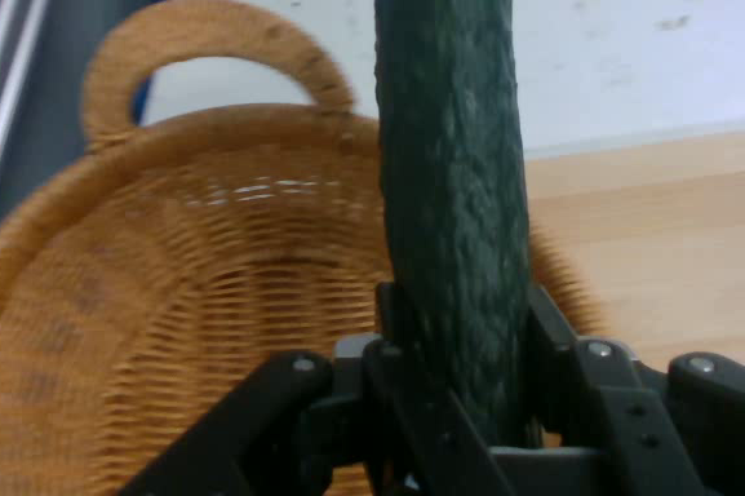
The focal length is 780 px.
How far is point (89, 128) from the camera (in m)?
0.308
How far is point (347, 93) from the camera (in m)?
0.295
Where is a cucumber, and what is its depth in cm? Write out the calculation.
Position in the image: (452, 149)
Edges: (382, 162), (522, 153)
Apparent size = √((522 − 382)² + (162 − 153)²) = 140 px
Actual size ≈ 2.7 cm
Depth = focal length × actual size / apparent size = 780 × 2.7 / 140 = 15.0 cm
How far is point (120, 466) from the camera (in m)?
0.335
